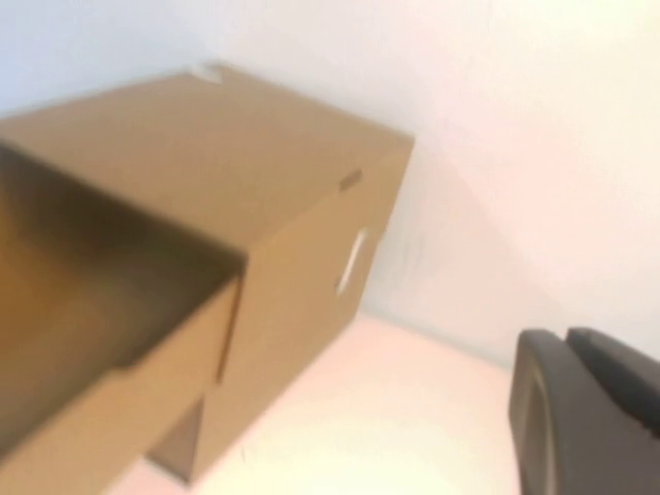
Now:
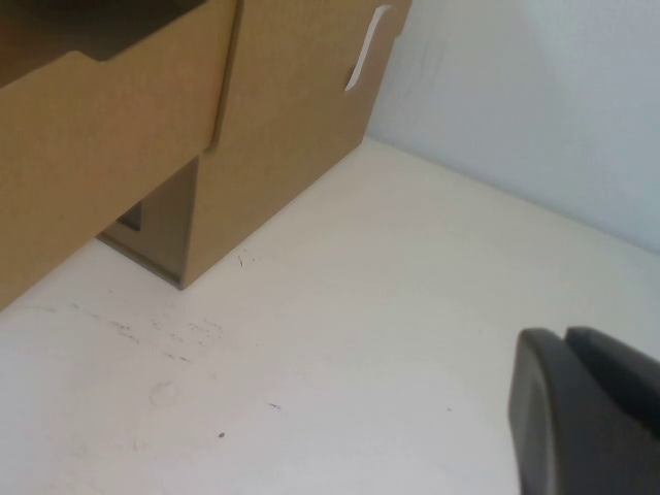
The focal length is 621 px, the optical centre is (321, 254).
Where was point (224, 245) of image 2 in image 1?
[227, 443]
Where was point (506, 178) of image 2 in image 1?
[485, 353]
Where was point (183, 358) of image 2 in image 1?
out of view
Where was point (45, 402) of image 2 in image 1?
out of view
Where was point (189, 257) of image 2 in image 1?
[195, 463]
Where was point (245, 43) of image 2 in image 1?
[245, 307]
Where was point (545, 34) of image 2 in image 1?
[508, 240]
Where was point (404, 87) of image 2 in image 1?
[390, 273]
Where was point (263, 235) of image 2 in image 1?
[262, 425]
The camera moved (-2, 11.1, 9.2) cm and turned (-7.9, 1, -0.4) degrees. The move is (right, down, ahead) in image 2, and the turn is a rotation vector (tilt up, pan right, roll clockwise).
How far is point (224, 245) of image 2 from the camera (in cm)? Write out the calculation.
In image 1: (227, 443)
Lens distortion: small
Without the rotation = (227, 443) rotated by (7.9, -1, 0.4) degrees = (218, 352)
Shift in y = 352 − 245 = 107 px
Pixels from centre = 352 − 254 = 98 px
Depth = (focal length × move down − pixels from centre × move ahead) / shift = (621 × 11.1 − 98 × 9.2) / 107 = (6893.1 − 901.6) / 107 = 5991.5 / 107 = 56.0 cm
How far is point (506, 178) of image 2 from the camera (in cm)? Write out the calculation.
In image 1: (485, 353)
Lens distortion: small
Without the rotation = (485, 353) rotated by (7.9, -1, 0.4) degrees = (471, 267)
Shift in y = 267 − 178 = 89 px
Pixels from centre = 267 − 254 = 13 px
Depth = (focal length × move down − pixels from centre × move ahead) / shift = (621 × 11.1 − 13 × 9.2) / 89 = (6893.1 − 119.6) / 89 = 6773.5 / 89 = 76.1 cm
